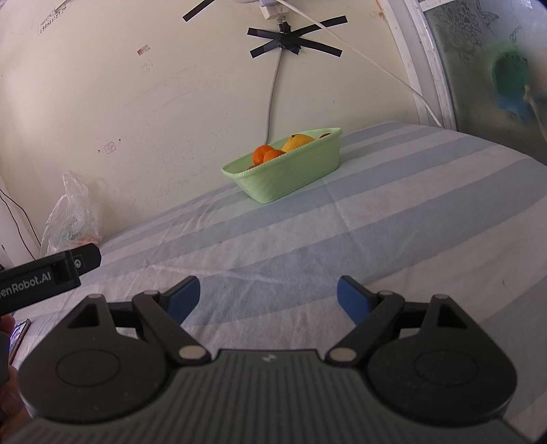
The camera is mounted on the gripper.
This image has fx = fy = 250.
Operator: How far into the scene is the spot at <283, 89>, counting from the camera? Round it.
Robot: approx. 50 centimeters
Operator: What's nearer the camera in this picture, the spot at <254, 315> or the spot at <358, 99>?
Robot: the spot at <254, 315>
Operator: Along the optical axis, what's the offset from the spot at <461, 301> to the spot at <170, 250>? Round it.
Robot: approx. 23 centimeters
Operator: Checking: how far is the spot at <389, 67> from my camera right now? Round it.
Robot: approx. 46 centimeters
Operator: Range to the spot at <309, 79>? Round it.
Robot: approx. 49 centimeters
